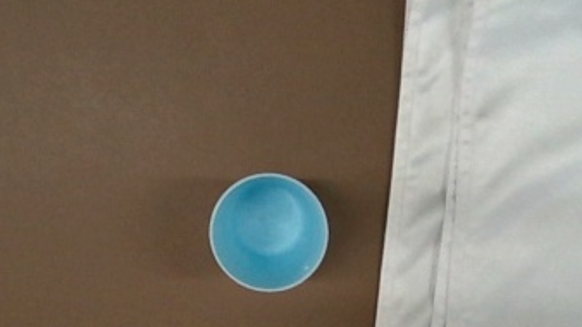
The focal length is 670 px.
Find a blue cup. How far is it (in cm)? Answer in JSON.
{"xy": [271, 234], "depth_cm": 51.0}
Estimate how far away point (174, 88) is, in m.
0.498
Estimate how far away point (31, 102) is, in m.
0.501
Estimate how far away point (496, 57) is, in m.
0.487
